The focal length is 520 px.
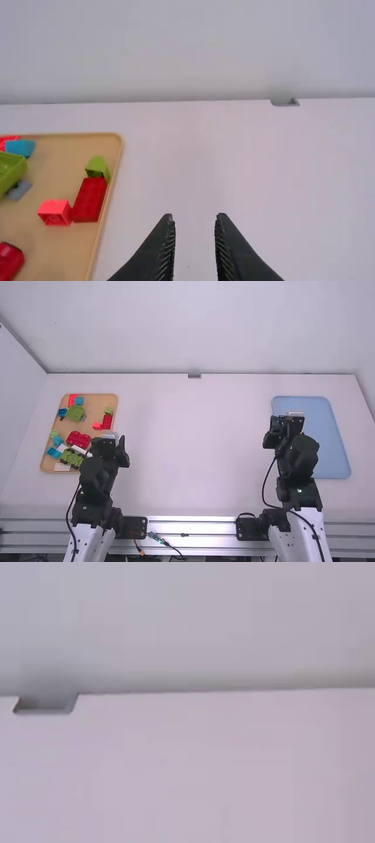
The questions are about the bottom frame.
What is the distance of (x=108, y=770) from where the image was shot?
51.2 centimetres

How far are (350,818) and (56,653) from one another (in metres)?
0.365

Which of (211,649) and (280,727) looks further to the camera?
(211,649)

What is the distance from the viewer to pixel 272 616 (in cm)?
54.0

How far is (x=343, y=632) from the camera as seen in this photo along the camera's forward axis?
1.775ft

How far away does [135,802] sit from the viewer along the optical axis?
1.565 feet

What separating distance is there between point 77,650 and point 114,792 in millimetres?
185

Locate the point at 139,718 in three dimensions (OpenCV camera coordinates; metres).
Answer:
(-0.048, 0.016, 0.565)

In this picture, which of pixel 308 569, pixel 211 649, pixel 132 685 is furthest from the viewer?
pixel 132 685

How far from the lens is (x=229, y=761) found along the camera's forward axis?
0.500 metres

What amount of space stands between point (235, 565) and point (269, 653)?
11.0 cm

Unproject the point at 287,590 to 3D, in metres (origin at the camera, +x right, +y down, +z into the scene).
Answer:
(0.102, -0.114, 0.518)

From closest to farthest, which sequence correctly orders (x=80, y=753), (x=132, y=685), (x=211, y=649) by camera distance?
1. (x=80, y=753)
2. (x=211, y=649)
3. (x=132, y=685)

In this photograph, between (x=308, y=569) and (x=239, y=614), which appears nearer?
(x=308, y=569)

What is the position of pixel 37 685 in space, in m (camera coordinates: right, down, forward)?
(-0.170, -0.020, 0.638)

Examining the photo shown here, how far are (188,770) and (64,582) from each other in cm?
22.8

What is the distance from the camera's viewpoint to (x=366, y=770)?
18.38 inches

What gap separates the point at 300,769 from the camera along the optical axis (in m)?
0.480

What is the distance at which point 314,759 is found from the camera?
0.486m

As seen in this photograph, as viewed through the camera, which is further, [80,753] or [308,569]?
[80,753]

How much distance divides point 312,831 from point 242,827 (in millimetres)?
59

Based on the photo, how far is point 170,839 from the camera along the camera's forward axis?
44.1 centimetres

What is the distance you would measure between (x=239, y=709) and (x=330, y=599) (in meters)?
0.150
